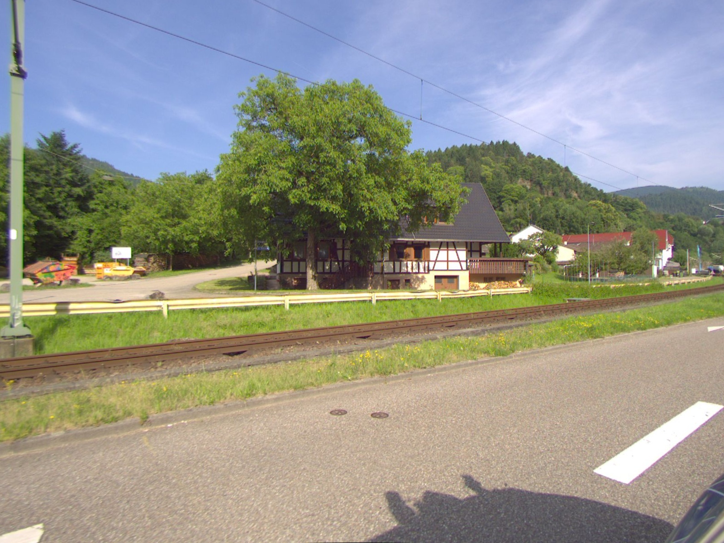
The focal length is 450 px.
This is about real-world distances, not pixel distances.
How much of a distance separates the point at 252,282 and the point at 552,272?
2459 inches

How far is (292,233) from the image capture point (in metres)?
27.9

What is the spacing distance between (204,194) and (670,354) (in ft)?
79.3

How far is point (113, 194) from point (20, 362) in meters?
68.7

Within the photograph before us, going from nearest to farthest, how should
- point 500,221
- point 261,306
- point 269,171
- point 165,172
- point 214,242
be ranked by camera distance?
point 261,306
point 269,171
point 500,221
point 165,172
point 214,242

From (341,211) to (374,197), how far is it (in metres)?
2.02

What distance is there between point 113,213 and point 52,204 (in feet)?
24.5

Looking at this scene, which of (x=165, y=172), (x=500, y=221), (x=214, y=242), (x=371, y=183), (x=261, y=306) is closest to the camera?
(x=261, y=306)

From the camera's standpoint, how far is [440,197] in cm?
2522

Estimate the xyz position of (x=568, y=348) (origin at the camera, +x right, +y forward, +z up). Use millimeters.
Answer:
(4075, 8905, -1458)

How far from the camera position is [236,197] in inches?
928

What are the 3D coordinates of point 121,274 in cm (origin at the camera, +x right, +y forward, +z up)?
(-2332, 4352, -27)

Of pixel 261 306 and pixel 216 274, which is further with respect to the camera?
pixel 216 274

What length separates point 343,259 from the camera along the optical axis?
3416 cm

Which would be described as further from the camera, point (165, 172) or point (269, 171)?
point (165, 172)

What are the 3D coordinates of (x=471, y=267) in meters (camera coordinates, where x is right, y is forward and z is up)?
(8.87, 36.30, 0.35)

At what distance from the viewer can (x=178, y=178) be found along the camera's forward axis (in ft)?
164

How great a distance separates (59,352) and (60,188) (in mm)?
66387

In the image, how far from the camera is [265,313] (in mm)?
14888

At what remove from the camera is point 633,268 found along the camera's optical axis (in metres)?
67.9

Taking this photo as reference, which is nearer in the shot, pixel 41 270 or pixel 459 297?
pixel 459 297

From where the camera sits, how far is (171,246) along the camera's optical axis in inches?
1824

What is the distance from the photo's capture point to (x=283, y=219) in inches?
1140
